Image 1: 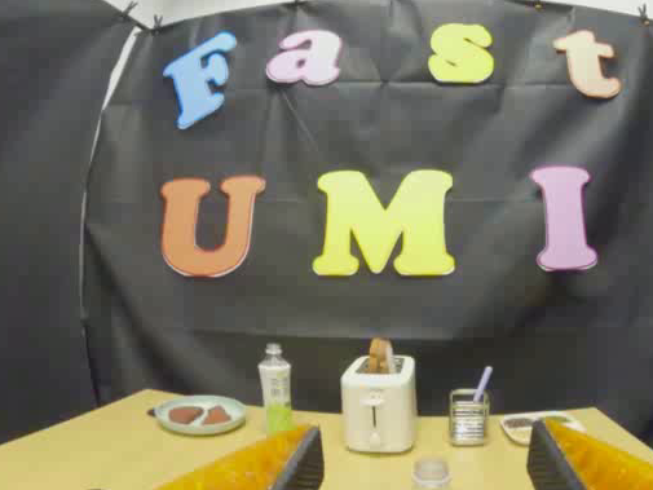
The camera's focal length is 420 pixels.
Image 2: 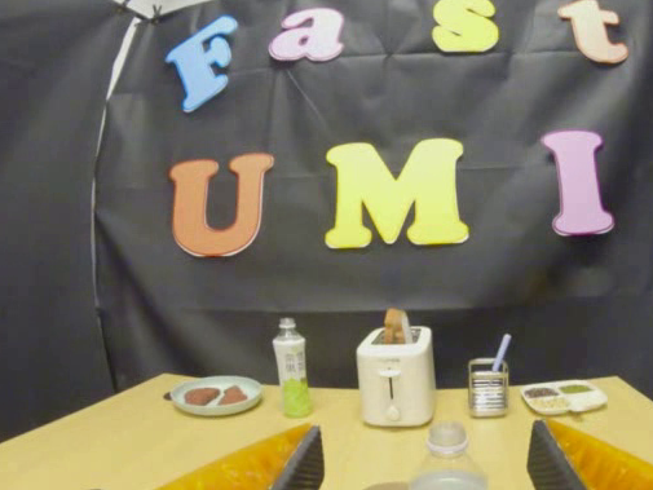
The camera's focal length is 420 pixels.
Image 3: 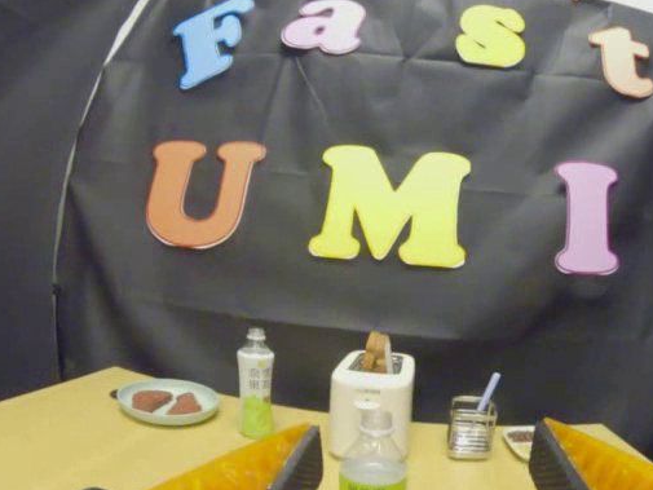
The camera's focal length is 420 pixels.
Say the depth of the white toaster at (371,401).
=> around 57.6 cm
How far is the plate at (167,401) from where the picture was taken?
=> around 72.6 cm
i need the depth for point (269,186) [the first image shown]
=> around 110.6 cm
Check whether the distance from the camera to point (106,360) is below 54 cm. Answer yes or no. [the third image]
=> no
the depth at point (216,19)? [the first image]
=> around 128.5 cm
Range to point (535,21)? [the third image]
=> around 94.0 cm
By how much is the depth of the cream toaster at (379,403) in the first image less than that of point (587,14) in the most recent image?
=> 25.6 cm
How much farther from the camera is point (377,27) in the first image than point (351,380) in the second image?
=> 18.0 cm
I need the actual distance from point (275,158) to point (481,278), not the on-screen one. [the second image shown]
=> around 63.9 cm
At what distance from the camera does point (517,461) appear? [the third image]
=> around 55.9 cm
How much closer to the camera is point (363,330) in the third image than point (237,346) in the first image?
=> 16.1 cm
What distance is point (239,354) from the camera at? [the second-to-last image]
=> around 104.9 cm
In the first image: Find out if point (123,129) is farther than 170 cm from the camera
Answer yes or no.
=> no
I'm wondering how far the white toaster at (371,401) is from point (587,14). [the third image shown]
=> around 135.3 cm
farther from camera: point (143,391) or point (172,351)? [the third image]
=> point (172,351)
